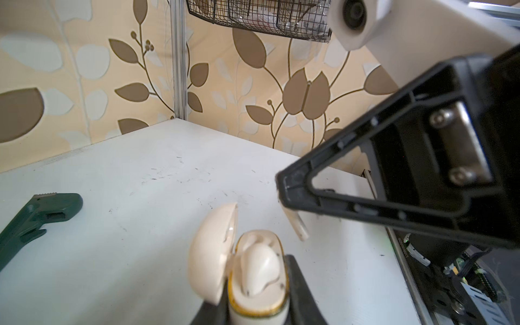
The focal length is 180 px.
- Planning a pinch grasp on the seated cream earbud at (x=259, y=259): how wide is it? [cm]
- 1.5 centimetres
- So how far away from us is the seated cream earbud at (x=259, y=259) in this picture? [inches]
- 2.7 inches
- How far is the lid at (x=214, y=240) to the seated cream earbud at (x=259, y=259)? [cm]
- 2.0 centimetres
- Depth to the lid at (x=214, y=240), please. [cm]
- 7.5 centimetres
